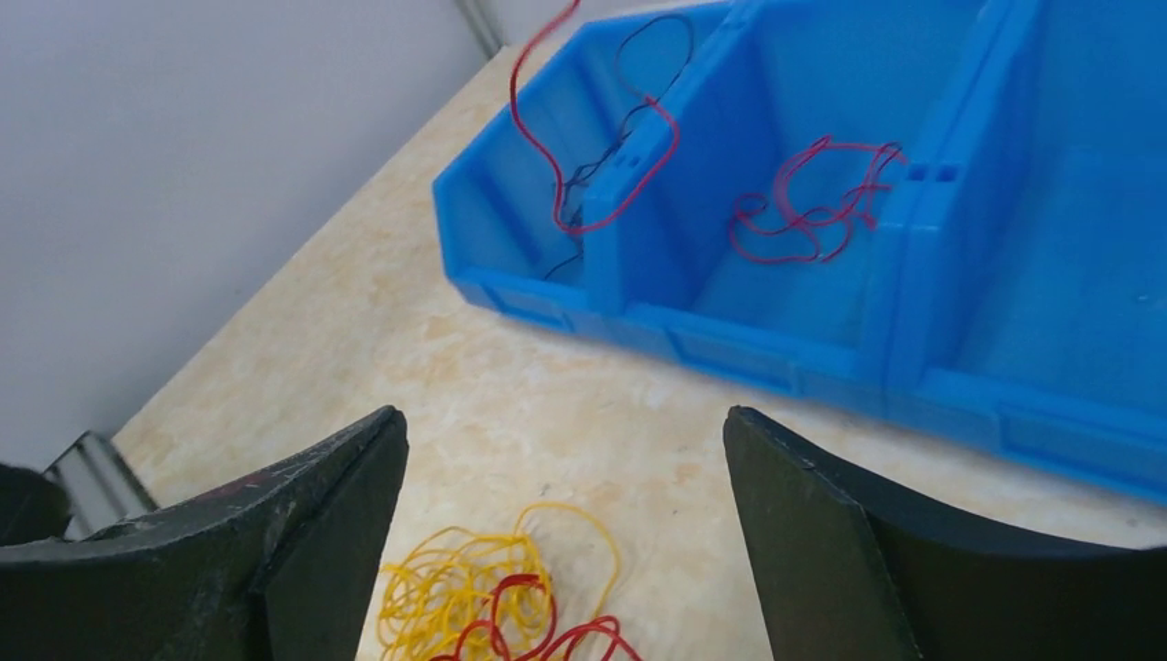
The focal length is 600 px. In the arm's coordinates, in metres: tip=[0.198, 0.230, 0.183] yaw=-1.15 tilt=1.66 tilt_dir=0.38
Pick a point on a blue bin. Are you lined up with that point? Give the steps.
Blue bin: at (1067, 189)
Spot straight below the gripper: (730, 639)
Offset right in the picture ≈ 0.233 m
Offset up in the picture ≈ 0.200 m
Picture right, in the arm's axes = (cos(yaw), sin(yaw)) = (cos(-1.15), sin(-1.15)) = (0.408, -0.913)
Picture up, in the arm's axes = (-sin(yaw), cos(yaw)) = (0.913, 0.408)
Move = offset right * picture right + offset up * picture up = 0.233 * (0.408, -0.913) + 0.200 * (0.913, 0.408) = (0.278, -0.131) m
Goal = tip + move = (0.198, 0.230) + (0.278, -0.131) = (0.476, 0.099) m
Distance to move = sqrt(0.278^2 + (-0.131)^2) = 0.307 m
Lined up (within 0.02 m)? 0.307 >= 0.02, so no
